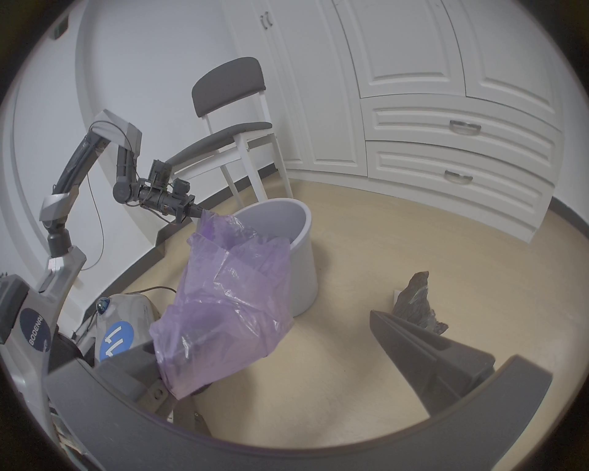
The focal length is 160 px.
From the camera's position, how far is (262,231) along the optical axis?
17.26 inches

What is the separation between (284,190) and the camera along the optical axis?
3.504ft

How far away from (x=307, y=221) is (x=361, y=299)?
0.259 metres

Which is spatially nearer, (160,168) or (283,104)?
(160,168)

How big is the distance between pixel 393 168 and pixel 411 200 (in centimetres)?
17.1

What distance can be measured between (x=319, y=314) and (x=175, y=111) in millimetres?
1470

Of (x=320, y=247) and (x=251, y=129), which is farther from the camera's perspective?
(x=320, y=247)

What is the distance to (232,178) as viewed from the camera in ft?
4.150

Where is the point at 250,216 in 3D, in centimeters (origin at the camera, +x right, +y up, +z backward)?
(-11.7, 5.0, -40.9)

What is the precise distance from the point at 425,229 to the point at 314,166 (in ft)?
2.343

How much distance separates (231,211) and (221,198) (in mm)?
312

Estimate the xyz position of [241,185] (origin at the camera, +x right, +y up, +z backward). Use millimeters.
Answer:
(-464, 445, -1331)

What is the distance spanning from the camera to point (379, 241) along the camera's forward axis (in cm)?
50.3

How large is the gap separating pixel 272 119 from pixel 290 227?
939 millimetres

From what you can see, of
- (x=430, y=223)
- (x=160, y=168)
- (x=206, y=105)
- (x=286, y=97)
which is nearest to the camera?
(x=160, y=168)

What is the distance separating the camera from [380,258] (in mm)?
451

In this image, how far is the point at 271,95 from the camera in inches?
31.01

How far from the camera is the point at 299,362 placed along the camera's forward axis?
29.6cm

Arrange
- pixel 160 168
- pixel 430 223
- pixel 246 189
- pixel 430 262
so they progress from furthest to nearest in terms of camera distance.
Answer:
1. pixel 246 189
2. pixel 430 223
3. pixel 430 262
4. pixel 160 168

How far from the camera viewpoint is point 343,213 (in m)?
0.688

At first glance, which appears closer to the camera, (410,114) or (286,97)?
(410,114)

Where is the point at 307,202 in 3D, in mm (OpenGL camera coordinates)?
(71, 182, -852)

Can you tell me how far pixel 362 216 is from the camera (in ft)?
2.081
